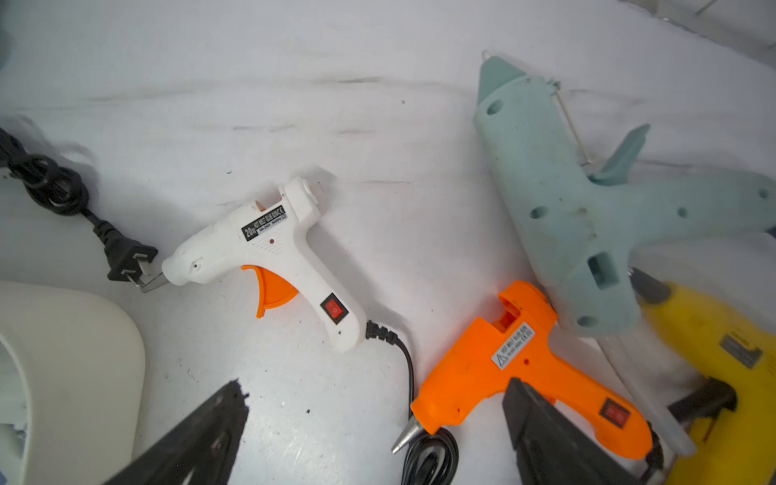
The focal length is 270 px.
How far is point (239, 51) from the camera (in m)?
0.202
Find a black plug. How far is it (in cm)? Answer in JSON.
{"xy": [125, 261], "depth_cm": 17.8}
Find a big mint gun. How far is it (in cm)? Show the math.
Location: (566, 209)
Edge pixels: (556, 307), (636, 128)
Size in the image = √((636 - 556)² + (307 - 128)²) = 196 px
Actual size ≈ 10.8 cm
Depth = focal length × actual size / size in the image = 270 × 10.8 / 196 = 14.9 cm
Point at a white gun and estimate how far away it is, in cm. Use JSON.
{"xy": [273, 252], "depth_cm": 16.6}
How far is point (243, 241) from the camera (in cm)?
16.6
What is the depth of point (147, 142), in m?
0.198
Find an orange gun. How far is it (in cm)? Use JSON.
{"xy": [482, 370], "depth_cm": 15.6}
